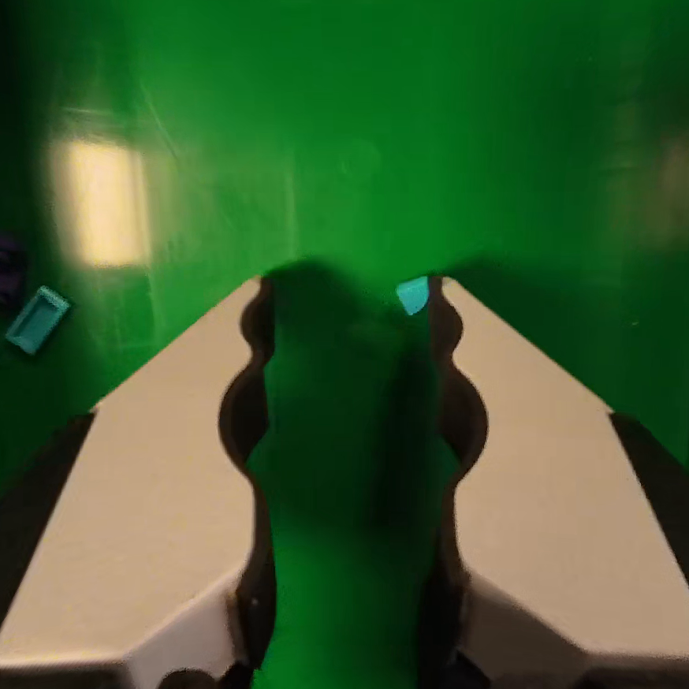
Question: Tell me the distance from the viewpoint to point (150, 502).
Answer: 3.1 in

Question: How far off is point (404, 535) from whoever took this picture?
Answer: 7.1 in

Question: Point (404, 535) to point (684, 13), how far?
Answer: 5.9 in

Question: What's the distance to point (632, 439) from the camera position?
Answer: 3.5 in

